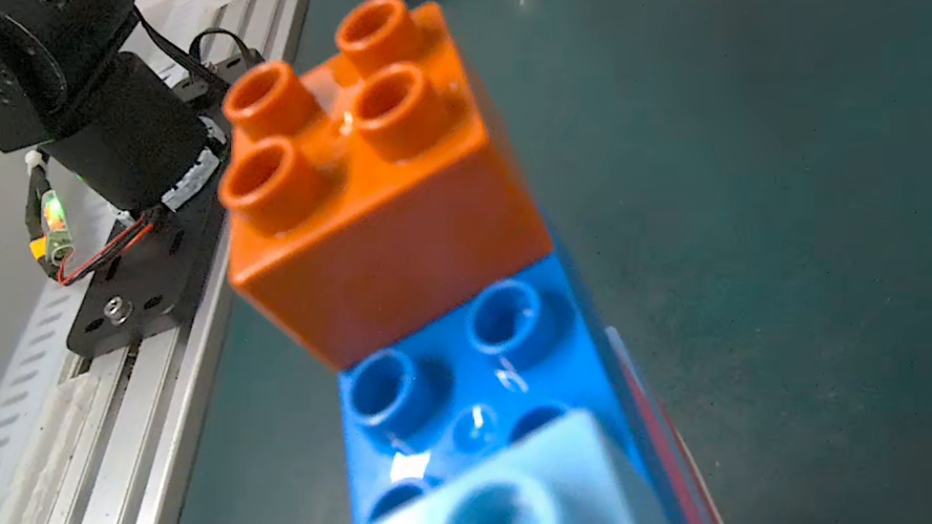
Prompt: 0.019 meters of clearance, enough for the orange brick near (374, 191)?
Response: No

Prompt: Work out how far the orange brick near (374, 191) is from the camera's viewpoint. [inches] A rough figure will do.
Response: Looks like 3 inches.

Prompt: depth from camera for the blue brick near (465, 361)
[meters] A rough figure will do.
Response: 0.08 meters.

